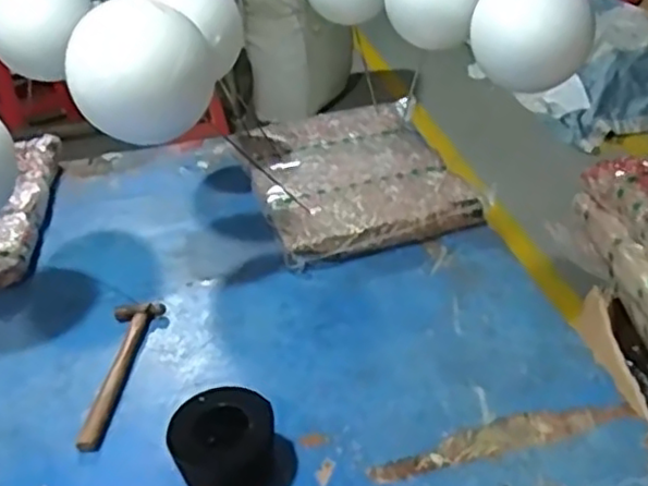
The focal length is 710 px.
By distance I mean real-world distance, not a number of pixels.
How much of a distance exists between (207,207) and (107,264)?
232 mm

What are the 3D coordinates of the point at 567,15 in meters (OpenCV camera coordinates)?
(0.399, -0.372, 1.147)

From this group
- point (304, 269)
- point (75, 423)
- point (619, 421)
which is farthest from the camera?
point (304, 269)

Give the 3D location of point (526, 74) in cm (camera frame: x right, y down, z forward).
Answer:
(34.7, -28.8, 120.4)

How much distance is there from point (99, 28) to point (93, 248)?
0.494m

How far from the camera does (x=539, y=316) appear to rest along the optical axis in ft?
3.384

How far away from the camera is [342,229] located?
3.902 feet

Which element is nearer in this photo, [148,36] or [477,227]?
[148,36]

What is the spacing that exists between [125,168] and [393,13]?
2.307ft

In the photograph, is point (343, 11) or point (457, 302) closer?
point (457, 302)

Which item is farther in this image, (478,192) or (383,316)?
(478,192)

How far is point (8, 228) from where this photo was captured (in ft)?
4.283

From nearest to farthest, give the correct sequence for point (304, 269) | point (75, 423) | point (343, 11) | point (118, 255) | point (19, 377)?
point (75, 423) < point (19, 377) < point (304, 269) < point (118, 255) < point (343, 11)

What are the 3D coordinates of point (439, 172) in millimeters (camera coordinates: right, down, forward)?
(220, -134, 1345)

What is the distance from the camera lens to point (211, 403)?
82.8 centimetres

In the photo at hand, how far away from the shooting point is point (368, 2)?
1.545 m

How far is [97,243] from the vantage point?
1.374 m

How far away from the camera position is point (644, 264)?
999 millimetres

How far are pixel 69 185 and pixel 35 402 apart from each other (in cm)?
68.1

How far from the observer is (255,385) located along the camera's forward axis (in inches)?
37.97

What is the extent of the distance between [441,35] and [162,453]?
0.916 metres

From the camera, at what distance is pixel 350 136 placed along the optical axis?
1.550 meters

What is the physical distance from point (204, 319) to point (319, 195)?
0.345m
